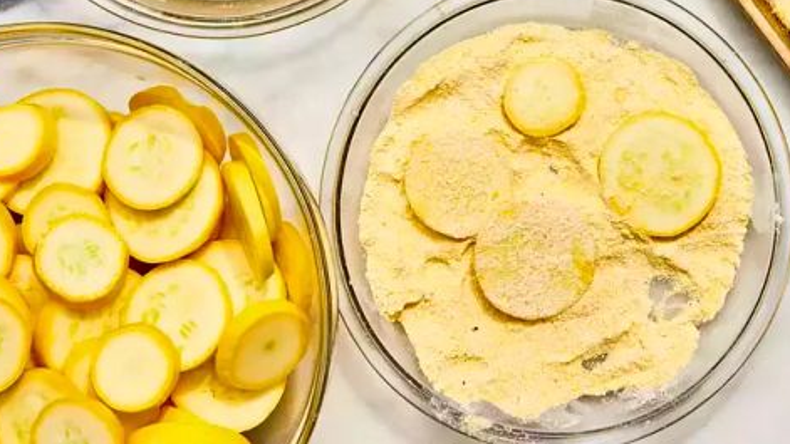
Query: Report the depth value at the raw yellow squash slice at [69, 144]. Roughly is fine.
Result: 87 centimeters
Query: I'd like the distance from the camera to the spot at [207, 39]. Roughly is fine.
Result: 91 centimeters
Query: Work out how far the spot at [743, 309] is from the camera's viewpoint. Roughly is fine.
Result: 90 centimeters
